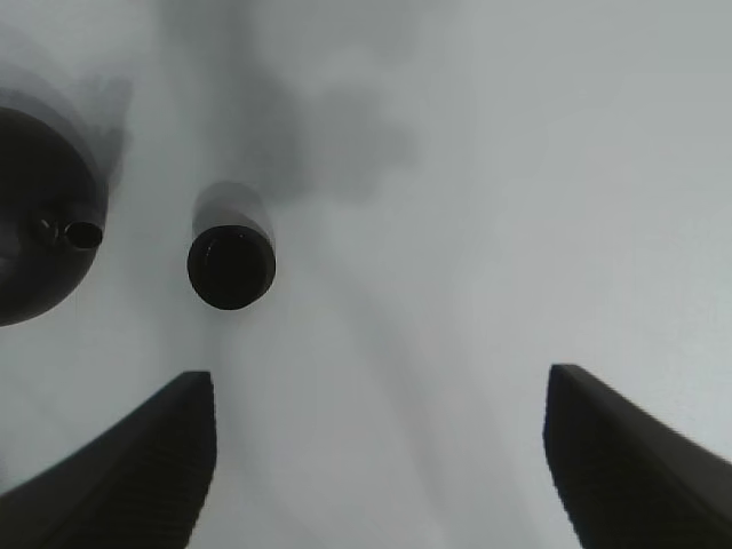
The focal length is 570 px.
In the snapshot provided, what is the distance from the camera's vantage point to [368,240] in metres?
0.351

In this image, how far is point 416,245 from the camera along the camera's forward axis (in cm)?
34.7

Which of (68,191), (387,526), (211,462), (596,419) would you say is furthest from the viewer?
(387,526)

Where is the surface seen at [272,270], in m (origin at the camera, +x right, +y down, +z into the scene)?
(-0.058, 0.010, 0.353)

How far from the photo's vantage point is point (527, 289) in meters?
0.342

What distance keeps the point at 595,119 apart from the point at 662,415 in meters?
0.178

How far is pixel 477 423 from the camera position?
36.0 centimetres

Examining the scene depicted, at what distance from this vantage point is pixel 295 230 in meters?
0.358

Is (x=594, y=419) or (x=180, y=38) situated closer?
(x=594, y=419)

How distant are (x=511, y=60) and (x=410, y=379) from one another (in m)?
0.199

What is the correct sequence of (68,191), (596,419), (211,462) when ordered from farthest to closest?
(68,191) > (211,462) > (596,419)

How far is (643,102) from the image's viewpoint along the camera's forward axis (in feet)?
1.039

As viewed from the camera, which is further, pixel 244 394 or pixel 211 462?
pixel 244 394

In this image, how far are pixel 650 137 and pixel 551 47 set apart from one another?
74 mm

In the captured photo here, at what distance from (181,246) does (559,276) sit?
23.6 centimetres

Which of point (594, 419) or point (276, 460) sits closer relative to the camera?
point (594, 419)

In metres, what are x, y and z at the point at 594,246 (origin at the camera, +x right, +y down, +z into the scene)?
(0.132, -0.005, 0.332)

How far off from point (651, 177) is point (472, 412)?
6.80 inches

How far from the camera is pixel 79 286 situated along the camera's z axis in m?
0.386

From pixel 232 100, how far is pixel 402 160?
0.110 meters

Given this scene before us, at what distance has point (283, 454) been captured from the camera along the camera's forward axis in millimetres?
383

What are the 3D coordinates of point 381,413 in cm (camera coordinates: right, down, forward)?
(1.0, 10.2, 36.8)

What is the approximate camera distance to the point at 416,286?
0.351 metres
